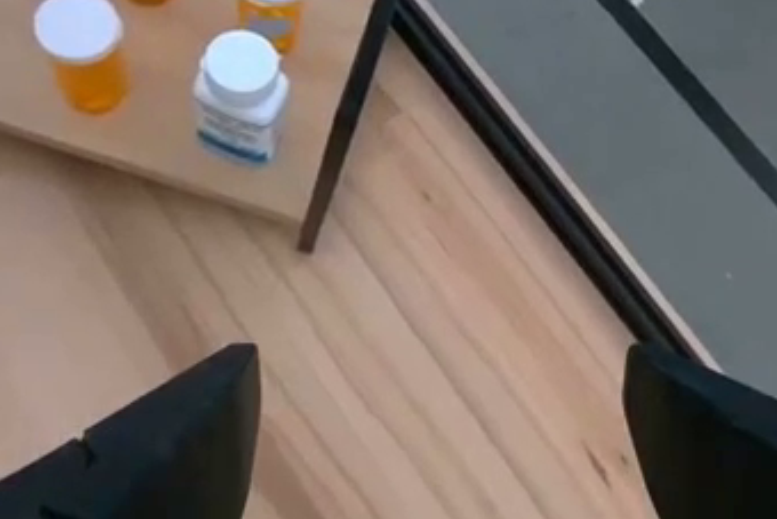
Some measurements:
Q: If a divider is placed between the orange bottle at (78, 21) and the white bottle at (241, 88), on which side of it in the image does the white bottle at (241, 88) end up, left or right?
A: Right
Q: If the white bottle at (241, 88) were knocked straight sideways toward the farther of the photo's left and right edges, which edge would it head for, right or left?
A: Right
